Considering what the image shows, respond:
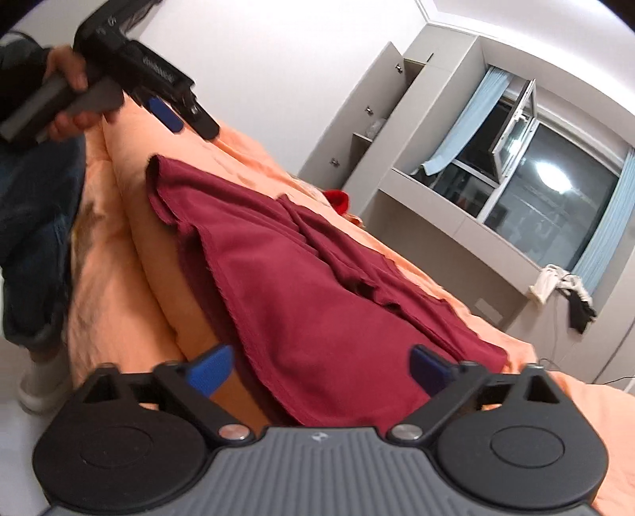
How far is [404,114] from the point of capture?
6.731ft

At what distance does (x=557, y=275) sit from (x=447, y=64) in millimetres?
1878

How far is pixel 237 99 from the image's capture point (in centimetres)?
159.4

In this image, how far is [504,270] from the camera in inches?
63.36

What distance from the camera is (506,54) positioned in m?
1.63

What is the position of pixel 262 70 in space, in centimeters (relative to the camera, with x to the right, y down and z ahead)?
(-39.6, -134.1, 154.6)

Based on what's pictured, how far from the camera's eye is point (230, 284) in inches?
7.84

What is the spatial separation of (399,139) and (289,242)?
2.14m

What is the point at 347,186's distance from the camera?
2294 millimetres

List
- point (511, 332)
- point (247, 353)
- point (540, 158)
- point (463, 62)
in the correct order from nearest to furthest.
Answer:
point (247, 353) → point (511, 332) → point (463, 62) → point (540, 158)

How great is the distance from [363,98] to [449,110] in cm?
75.3

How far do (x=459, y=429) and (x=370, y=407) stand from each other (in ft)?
0.38

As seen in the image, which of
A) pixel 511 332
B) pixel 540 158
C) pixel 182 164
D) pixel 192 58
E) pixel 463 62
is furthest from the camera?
pixel 540 158

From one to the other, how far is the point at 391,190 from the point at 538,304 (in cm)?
131.4

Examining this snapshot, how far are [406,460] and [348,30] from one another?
247.4cm

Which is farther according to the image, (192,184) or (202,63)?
(202,63)

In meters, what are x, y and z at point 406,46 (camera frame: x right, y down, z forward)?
(0.755, -2.091, 1.993)

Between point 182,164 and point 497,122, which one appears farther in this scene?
point 497,122

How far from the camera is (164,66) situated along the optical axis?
158 millimetres

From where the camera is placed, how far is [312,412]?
14.6 centimetres

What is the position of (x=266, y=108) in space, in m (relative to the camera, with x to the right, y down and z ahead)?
(-0.390, -1.154, 1.771)

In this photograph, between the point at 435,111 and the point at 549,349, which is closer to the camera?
the point at 549,349

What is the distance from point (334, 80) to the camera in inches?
74.98
